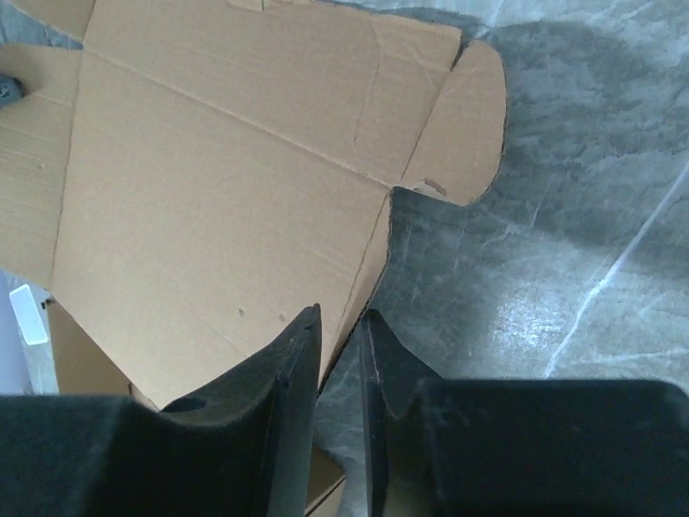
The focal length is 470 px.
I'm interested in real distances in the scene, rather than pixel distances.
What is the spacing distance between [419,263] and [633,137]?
94 mm

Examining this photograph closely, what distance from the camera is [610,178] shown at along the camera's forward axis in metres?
0.15

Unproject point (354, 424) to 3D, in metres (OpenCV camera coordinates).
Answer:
(0.006, 0.093, 0.263)

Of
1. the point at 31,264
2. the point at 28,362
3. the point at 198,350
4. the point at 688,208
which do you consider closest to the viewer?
the point at 688,208

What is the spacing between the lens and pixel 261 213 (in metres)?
0.22

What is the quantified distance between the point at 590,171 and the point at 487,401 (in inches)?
5.62

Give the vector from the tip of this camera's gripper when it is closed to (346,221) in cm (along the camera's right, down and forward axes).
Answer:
(0.2, -3.3, 3.9)

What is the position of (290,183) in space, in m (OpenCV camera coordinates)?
(-0.024, -0.033, 0.206)

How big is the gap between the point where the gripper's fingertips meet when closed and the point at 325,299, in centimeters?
4.8

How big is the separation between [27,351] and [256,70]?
700 mm

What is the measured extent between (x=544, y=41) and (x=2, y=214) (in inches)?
14.33

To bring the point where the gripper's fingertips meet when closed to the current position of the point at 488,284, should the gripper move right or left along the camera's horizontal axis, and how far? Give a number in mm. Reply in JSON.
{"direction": "right", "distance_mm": 59}

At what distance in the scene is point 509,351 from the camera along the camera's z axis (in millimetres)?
187

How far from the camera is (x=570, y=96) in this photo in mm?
148

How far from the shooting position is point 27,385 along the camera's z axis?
0.78m

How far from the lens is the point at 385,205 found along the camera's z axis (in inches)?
7.03

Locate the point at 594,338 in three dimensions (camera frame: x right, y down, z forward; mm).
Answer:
(90, 29, 164)

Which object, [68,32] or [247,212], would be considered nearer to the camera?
[247,212]

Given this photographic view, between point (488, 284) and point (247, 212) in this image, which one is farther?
point (247, 212)

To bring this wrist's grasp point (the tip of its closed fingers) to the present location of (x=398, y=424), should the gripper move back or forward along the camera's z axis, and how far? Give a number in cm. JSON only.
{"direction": "back", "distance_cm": 10.8}

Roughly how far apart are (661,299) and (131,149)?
27.2 centimetres

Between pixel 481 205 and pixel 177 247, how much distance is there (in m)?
0.17

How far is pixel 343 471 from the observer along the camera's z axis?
0.28m

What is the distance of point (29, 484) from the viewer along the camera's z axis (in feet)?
0.10

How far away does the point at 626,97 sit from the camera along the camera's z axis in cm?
13.8

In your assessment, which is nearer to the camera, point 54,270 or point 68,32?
point 68,32

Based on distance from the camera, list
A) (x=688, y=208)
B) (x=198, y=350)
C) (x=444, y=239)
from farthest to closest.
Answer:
1. (x=198, y=350)
2. (x=444, y=239)
3. (x=688, y=208)
